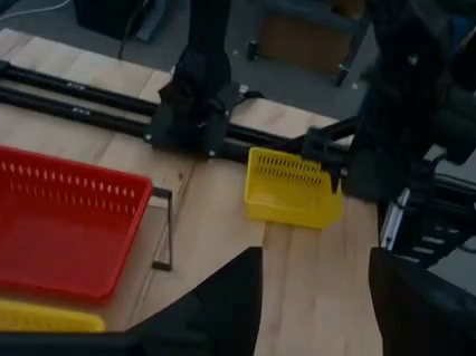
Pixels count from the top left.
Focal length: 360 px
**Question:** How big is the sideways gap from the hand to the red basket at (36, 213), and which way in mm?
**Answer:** left by 250 mm

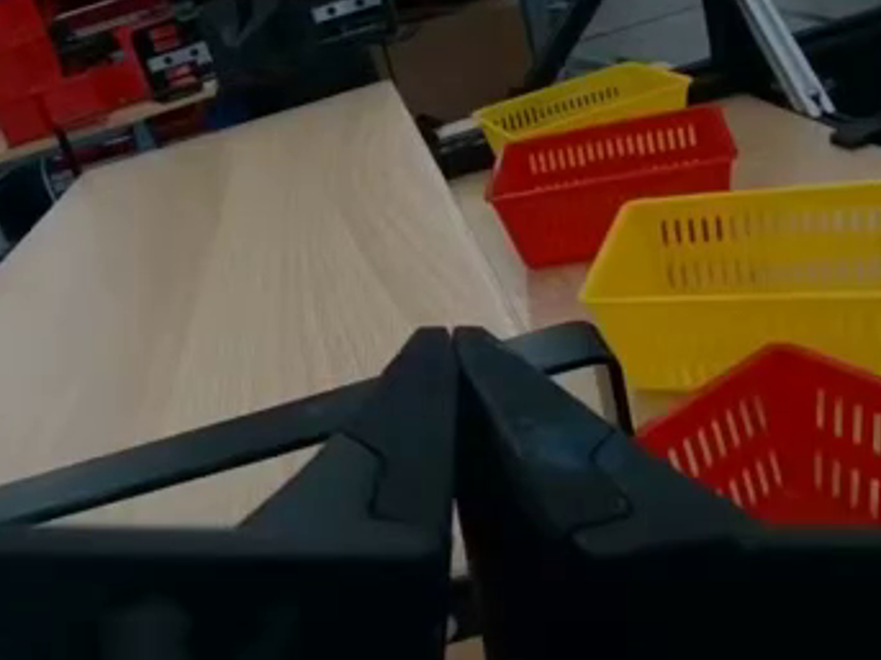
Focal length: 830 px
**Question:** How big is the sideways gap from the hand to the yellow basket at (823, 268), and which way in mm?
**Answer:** right by 212 mm

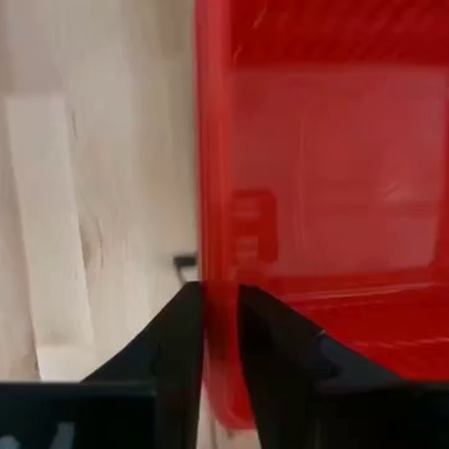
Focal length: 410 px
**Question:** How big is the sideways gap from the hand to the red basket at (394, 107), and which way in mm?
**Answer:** right by 102 mm

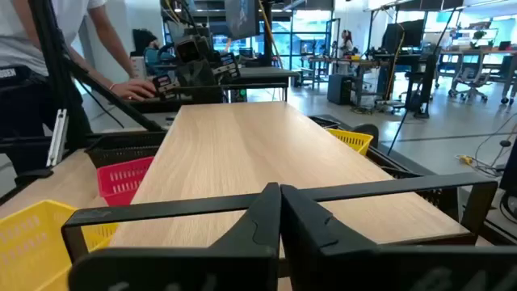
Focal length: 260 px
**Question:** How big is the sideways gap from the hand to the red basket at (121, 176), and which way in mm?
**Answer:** left by 253 mm

